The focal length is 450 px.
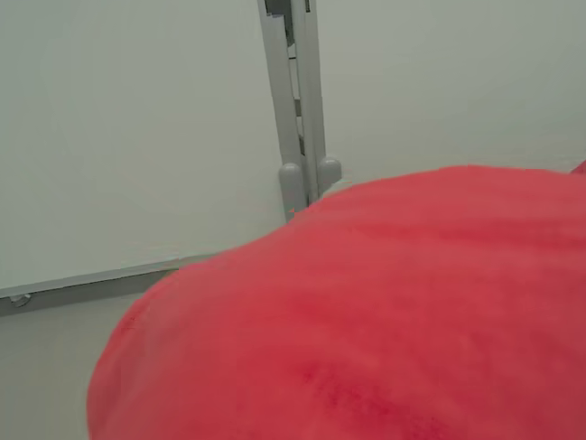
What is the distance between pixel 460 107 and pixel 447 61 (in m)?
0.083

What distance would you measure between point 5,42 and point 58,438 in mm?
575

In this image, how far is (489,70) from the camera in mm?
726

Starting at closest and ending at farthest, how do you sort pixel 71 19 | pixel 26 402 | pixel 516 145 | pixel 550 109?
pixel 516 145, pixel 71 19, pixel 26 402, pixel 550 109

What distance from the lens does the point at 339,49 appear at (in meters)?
0.685

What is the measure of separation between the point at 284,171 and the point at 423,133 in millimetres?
247

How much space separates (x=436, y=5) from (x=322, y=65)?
18.6cm

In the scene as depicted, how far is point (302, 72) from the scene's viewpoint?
0.698 m

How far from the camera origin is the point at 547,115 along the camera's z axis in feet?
2.546

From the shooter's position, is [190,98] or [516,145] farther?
[190,98]

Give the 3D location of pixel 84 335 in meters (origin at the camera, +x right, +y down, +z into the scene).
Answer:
(-0.387, 0.215, 0.805)

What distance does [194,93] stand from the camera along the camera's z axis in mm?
694

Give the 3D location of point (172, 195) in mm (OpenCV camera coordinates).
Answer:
(-209, -41, 774)

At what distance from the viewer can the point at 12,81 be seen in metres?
0.650

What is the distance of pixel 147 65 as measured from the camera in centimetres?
66.4

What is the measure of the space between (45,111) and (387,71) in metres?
0.531

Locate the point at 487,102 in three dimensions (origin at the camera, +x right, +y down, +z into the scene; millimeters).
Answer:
(325, -196, 753)

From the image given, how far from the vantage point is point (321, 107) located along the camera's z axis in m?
0.727

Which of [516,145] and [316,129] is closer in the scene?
[516,145]

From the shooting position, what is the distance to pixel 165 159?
74.0 centimetres

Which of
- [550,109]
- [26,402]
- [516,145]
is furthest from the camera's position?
[550,109]

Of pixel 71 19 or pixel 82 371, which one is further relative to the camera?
pixel 82 371

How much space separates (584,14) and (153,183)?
743 millimetres
